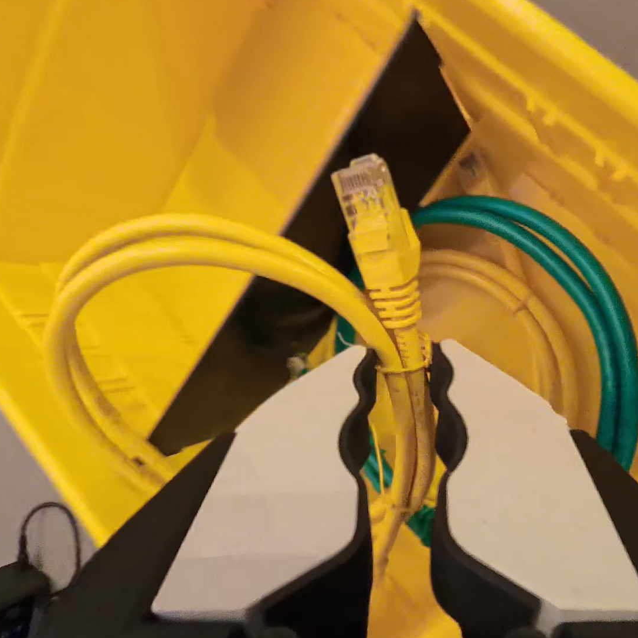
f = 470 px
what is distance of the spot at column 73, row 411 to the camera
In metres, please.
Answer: 0.177 metres
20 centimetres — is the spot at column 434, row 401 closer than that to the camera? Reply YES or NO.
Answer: YES
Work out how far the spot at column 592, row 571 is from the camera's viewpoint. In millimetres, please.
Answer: 56 millimetres
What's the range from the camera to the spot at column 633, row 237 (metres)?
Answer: 0.140 metres
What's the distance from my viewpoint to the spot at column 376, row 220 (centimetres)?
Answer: 12.1 centimetres
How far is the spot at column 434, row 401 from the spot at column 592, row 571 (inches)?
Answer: 2.6 inches
